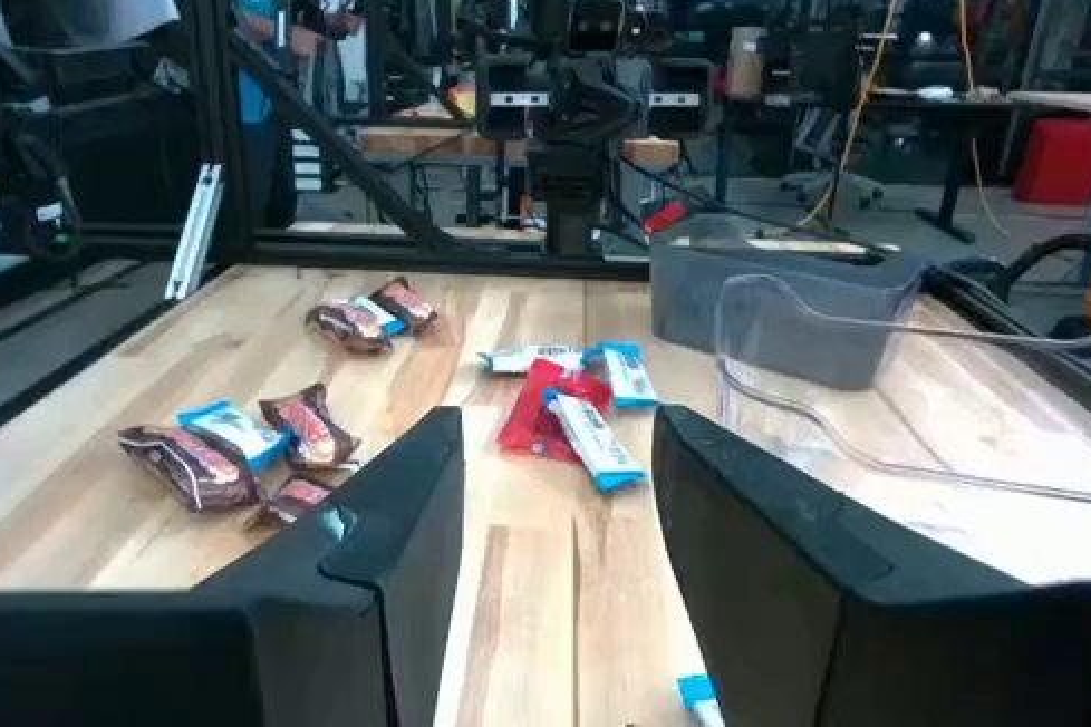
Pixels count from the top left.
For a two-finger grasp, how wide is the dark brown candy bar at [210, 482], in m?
0.028 m.
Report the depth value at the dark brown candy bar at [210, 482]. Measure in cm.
37.5 cm.
